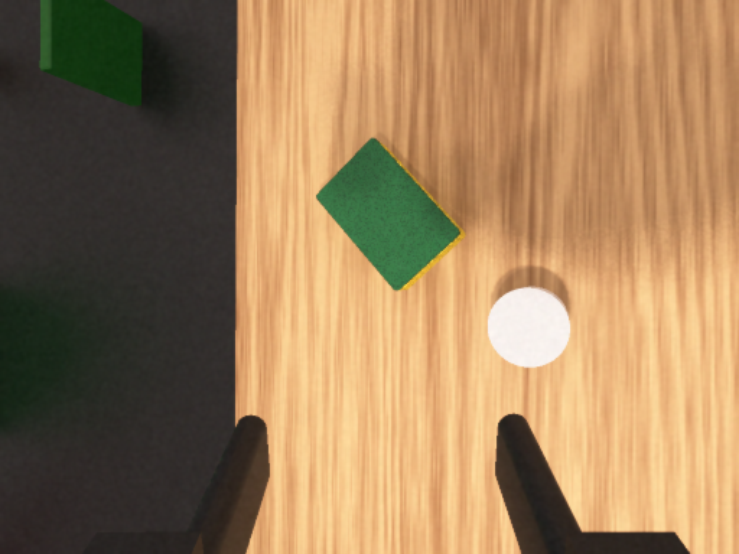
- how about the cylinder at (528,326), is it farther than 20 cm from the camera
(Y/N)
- Y
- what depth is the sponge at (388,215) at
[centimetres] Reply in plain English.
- Along the camera's viewing axis, the sponge at (388,215) is 44.6 cm out.
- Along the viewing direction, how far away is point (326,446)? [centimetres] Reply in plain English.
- Along the camera's viewing axis, point (326,446) is 50.0 cm out.
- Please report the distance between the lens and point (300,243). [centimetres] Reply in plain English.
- Along the camera's viewing axis, point (300,243) is 50.9 cm out.
